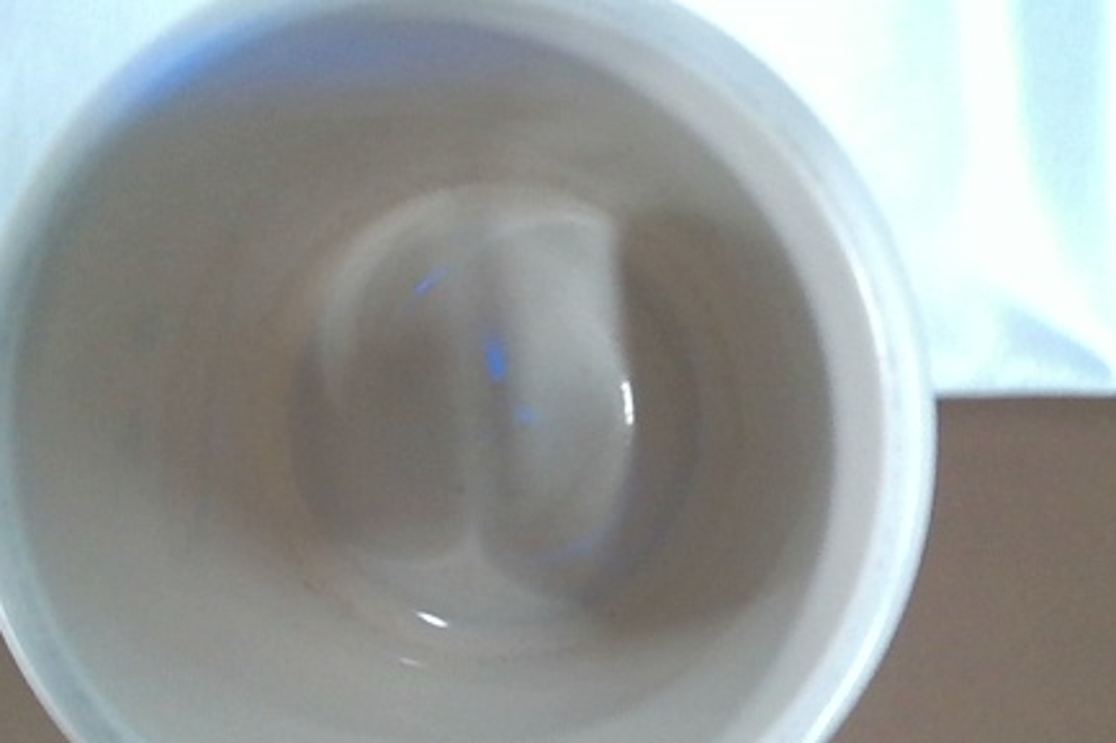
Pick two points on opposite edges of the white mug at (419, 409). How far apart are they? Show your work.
Physical size ≈ 13.3 cm
Opposite edges: (71, 131), (826, 735)
Apparent size = √((826 − 71)² + (735 − 131)²) = 967 px
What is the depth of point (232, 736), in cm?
11.0
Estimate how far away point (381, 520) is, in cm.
16.9
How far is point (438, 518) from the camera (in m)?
0.171
